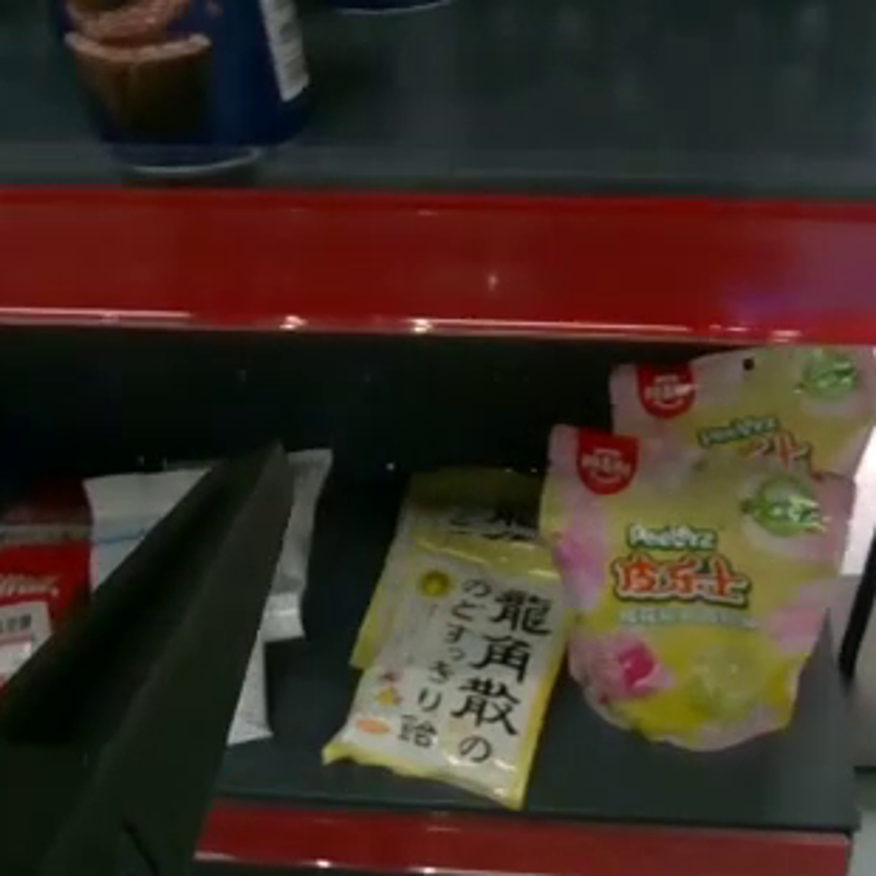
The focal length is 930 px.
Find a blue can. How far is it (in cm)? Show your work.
Position in the image: (193, 72)
Endpoints: (83, 86), (309, 86)
Apparent size = 309 − 83 = 226 px
Actual size ≈ 6.2 cm
Distance from the camera = focal length × actual size ÷ apparent size = 930 × 6.2 ÷ 226 = 25.5 cm
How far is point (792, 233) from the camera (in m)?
0.26
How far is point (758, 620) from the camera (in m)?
0.53
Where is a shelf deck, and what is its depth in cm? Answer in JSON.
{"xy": [651, 168], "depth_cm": 26.7}
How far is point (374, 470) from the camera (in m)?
0.78
